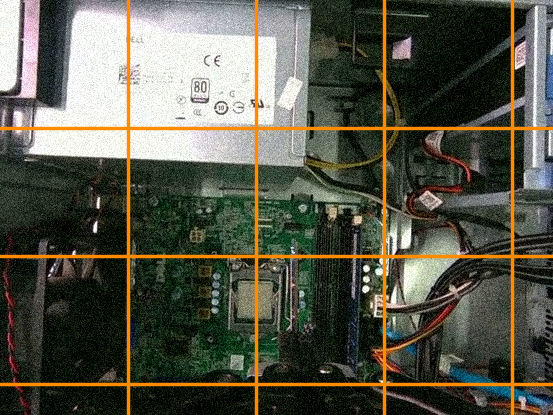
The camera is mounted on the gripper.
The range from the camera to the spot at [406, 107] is 31.2 cm.
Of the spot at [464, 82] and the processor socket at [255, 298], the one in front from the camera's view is the spot at [464, 82].
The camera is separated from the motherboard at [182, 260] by 30.1 cm.
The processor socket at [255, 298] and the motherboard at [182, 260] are 7.2 cm apart.
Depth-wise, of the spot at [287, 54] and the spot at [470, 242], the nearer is the spot at [287, 54].
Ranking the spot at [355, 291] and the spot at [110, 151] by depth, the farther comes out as the spot at [355, 291].
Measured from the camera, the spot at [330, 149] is 31.6 cm away.
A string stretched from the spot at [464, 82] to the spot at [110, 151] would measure 22.4 cm.
